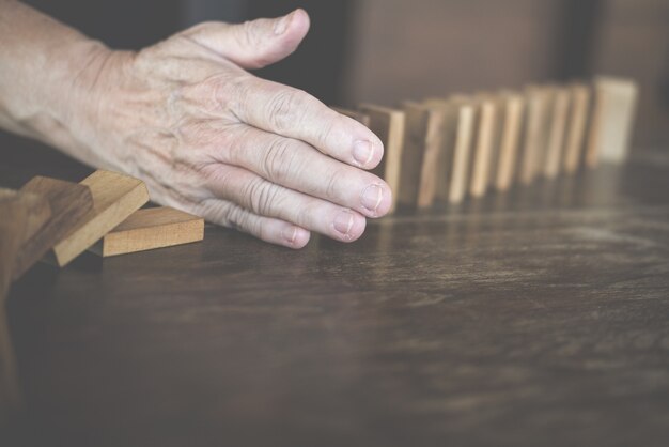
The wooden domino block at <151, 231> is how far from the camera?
0.559 m
